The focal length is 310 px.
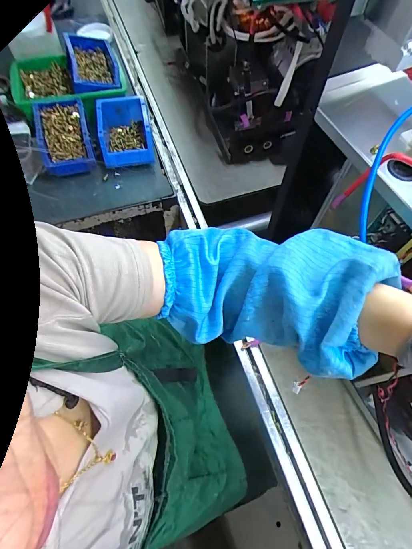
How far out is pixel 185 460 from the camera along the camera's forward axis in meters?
0.508

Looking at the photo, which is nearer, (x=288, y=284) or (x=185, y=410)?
(x=288, y=284)

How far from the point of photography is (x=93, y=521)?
23.4 centimetres

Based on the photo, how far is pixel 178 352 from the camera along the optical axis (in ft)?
2.076

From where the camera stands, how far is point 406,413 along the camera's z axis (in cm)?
44.4

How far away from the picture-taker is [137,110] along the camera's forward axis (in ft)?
2.326

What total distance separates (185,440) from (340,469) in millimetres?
243

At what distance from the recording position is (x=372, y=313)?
0.732 ft

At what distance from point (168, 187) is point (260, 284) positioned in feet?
1.541

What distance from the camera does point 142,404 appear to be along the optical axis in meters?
0.294

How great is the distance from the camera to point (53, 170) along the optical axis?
0.639 metres

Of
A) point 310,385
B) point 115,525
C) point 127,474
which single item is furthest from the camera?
point 310,385

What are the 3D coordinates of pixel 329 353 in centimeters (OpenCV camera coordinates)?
(8.9, 5.7, 22.7)

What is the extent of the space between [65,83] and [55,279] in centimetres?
71.2

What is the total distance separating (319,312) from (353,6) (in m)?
0.262

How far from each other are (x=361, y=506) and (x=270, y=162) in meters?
0.673

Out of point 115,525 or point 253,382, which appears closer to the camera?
point 115,525

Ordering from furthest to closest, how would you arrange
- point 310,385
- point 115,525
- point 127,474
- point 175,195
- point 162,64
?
point 162,64, point 175,195, point 310,385, point 127,474, point 115,525

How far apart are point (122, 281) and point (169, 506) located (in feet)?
1.325

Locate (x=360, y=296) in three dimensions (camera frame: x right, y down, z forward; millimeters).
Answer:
(104, 15, 211)

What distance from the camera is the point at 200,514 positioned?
1.710 feet

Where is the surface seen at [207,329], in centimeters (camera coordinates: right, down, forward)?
(0.2, 5.3, 30.6)

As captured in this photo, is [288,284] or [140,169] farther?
[140,169]
